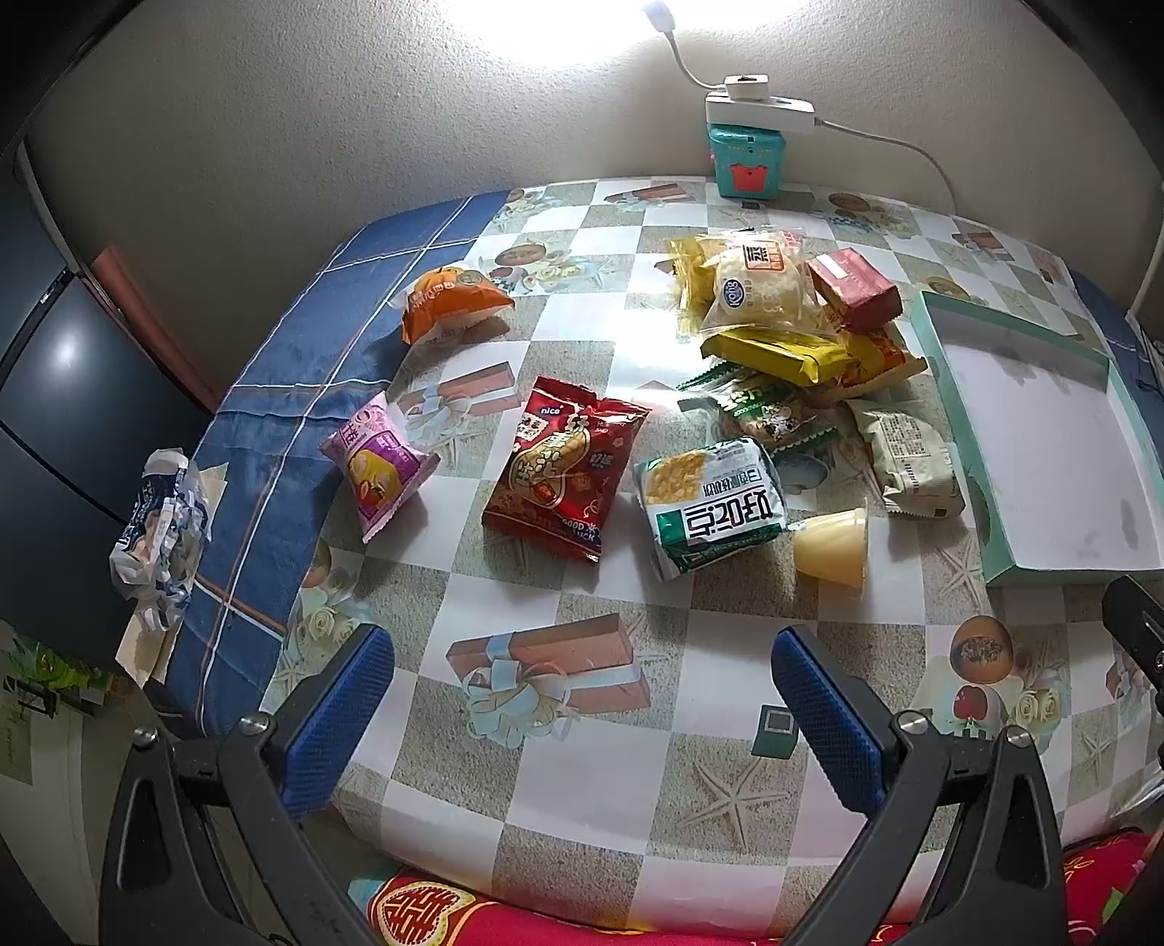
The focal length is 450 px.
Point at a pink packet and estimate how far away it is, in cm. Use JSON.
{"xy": [385, 471], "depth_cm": 24.9}
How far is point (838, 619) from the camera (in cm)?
19.3
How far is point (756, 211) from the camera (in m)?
0.382
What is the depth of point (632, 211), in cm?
41.4
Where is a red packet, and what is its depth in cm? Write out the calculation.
Pixel: (555, 487)
Edge pixels: (538, 543), (590, 391)
Size in pixels = √((590 - 538)² + (543 - 391)²) = 161 px
Real size ≈ 8.9 cm
Depth = focal length × real size / size in pixels = 450 × 8.9 / 161 = 24.9 cm
